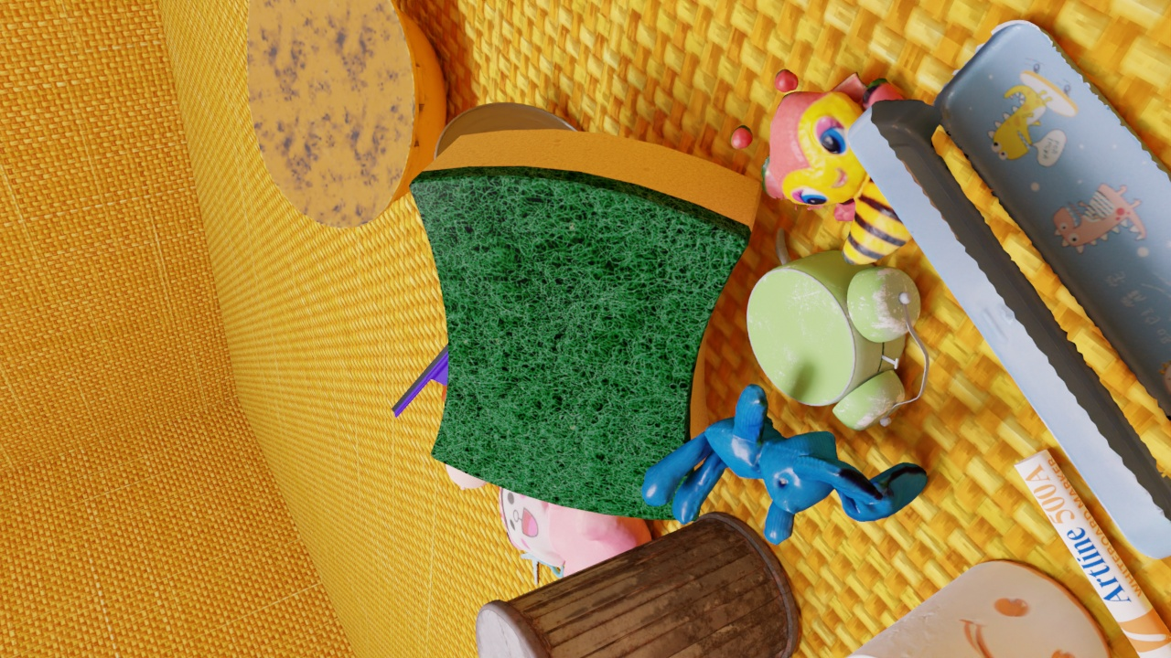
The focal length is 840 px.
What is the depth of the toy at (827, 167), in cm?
41.9
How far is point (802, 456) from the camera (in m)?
0.438
